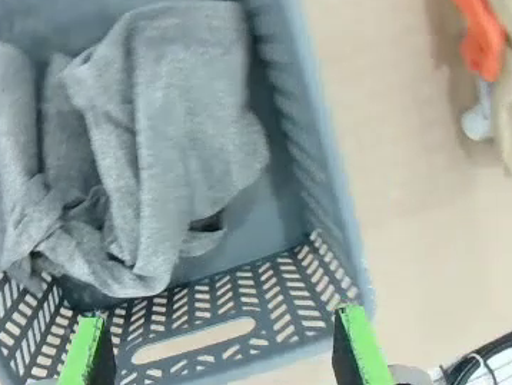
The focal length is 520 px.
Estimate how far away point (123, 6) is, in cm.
33.9
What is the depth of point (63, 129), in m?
0.319
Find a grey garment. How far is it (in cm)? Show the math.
Pixel: (152, 138)
Endpoints: (109, 33), (140, 295)
Apparent span = sqrt((140 - 109)^2 + (295 - 33)^2) = 264 px
Real span ≈ 15.0 cm
Distance = focal length * real span / apparent span = 520 * 15.0 / 264 = 29.5 cm
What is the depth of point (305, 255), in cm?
37.0
